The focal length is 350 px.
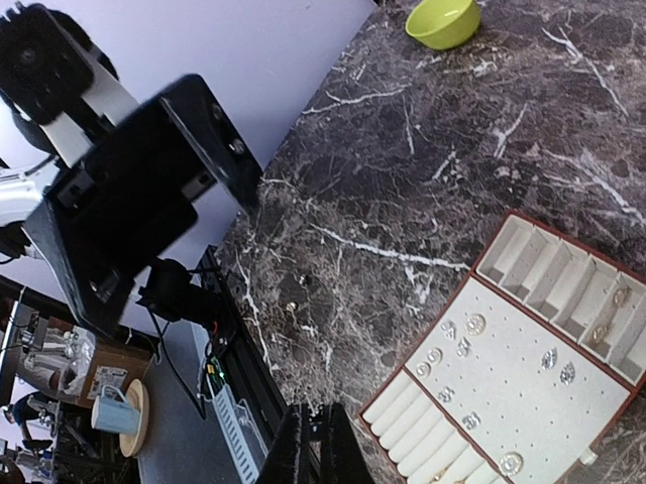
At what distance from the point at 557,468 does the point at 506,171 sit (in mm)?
244

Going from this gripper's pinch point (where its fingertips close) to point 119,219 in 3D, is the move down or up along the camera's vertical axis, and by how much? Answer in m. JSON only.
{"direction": "up", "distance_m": 0.064}

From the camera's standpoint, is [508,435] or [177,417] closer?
[508,435]

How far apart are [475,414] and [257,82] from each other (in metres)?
0.689

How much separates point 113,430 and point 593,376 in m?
0.835

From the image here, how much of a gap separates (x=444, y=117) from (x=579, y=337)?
0.284 meters

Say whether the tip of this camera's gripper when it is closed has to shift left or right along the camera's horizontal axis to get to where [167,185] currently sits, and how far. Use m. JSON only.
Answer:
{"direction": "left", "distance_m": 0.077}

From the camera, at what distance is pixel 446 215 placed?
12.33 inches

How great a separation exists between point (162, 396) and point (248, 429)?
0.354 meters

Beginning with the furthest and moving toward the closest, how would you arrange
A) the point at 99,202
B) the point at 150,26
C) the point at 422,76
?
1. the point at 150,26
2. the point at 422,76
3. the point at 99,202

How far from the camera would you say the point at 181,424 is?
530 mm

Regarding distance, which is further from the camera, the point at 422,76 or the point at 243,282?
the point at 243,282

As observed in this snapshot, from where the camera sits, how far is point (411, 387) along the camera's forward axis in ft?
0.804

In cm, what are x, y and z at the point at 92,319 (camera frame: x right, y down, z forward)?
(-7.4, 2.5, 9.7)

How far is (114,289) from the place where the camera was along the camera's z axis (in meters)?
0.132

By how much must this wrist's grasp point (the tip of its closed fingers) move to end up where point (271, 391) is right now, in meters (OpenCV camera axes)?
(-0.053, 0.131, 0.303)

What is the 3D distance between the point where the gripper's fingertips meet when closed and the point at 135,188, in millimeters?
137

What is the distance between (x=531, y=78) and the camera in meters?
0.285

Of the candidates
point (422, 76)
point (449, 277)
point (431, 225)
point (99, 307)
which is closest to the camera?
point (99, 307)

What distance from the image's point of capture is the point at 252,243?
1.949 ft

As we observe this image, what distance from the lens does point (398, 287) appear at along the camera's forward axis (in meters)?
0.325

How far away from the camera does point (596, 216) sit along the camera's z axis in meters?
0.199

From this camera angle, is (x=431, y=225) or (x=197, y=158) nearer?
(x=197, y=158)

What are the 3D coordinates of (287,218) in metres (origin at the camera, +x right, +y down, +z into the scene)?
(-0.041, -0.038, 0.538)

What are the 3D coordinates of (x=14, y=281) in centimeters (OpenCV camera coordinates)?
(-66.1, 8.6, 56.4)

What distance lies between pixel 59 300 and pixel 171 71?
0.556m

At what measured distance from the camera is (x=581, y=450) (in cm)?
13.2
